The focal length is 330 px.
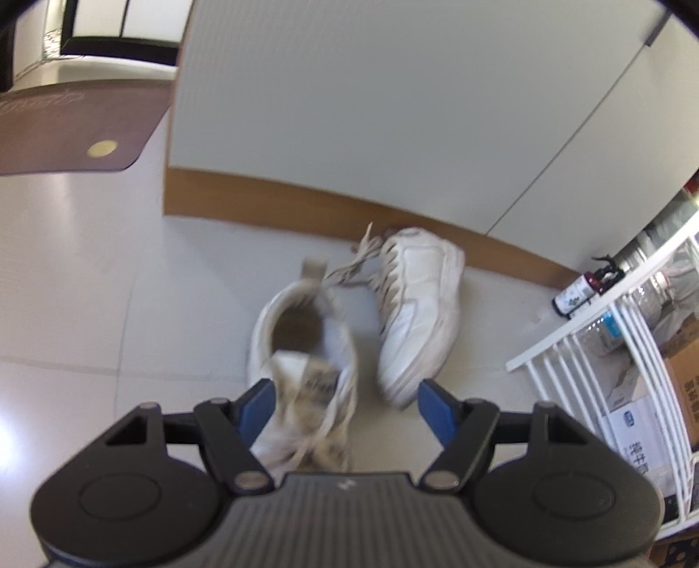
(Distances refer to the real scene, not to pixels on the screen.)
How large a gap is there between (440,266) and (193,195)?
1.017 feet

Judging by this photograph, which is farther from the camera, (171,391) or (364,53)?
(171,391)

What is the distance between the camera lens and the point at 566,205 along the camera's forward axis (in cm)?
42.9

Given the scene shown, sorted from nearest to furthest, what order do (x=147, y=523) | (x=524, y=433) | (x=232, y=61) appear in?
(x=147, y=523), (x=524, y=433), (x=232, y=61)

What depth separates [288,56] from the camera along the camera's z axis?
0.213m

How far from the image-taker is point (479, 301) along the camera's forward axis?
0.535 meters

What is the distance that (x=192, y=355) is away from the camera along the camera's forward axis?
0.298m

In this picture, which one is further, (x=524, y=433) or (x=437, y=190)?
(x=437, y=190)

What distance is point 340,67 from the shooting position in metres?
0.231

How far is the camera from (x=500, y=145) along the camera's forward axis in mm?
324

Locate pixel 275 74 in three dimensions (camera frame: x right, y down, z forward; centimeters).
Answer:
(-6.3, -20.7, 22.6)

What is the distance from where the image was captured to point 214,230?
1.279 ft

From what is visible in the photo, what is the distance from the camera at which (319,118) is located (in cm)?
27.6

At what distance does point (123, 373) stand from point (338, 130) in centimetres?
32.1

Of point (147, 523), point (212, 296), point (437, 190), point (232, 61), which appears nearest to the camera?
point (147, 523)

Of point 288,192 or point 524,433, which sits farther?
point 288,192

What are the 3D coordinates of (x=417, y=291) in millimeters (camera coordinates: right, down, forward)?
(75, -19, 336)

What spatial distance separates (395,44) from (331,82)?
70 millimetres

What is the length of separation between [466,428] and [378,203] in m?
0.357

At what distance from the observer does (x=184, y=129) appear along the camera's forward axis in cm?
25.3

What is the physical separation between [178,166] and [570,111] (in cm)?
46.7

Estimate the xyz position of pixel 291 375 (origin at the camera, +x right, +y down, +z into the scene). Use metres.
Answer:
(-0.040, 0.048, 0.231)

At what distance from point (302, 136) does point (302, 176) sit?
0.051 m
